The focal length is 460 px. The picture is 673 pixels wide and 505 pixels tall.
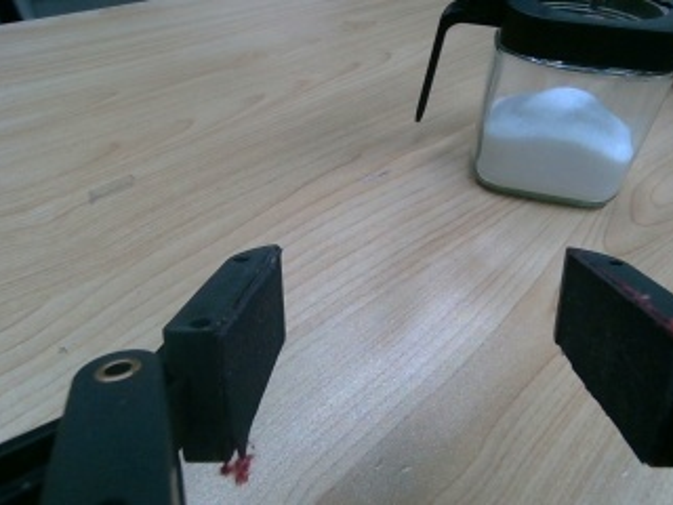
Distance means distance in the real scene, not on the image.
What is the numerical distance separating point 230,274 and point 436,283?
0.107 meters

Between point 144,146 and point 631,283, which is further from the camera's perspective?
point 144,146

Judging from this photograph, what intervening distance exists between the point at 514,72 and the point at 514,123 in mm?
22

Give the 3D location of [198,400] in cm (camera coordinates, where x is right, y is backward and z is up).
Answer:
(-2.1, -7.3, -2.3)

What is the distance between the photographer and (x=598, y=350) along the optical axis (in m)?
0.081

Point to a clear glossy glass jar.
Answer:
(562, 135)

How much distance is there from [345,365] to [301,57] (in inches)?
10.54

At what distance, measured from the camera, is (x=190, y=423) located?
0.241 ft

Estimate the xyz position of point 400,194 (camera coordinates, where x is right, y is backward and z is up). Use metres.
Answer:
(0.031, -0.220, 0.028)

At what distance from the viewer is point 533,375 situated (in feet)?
0.480

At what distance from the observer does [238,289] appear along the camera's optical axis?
8.3 cm

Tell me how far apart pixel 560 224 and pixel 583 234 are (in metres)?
0.011

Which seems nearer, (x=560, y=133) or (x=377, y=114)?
(x=560, y=133)

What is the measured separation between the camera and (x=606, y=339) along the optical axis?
78mm

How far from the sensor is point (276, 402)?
143mm

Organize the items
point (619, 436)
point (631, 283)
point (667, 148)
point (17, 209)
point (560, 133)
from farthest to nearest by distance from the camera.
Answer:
1. point (667, 148)
2. point (17, 209)
3. point (560, 133)
4. point (619, 436)
5. point (631, 283)

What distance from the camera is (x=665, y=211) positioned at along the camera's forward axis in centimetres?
20.7

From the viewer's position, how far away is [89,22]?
0.397 metres
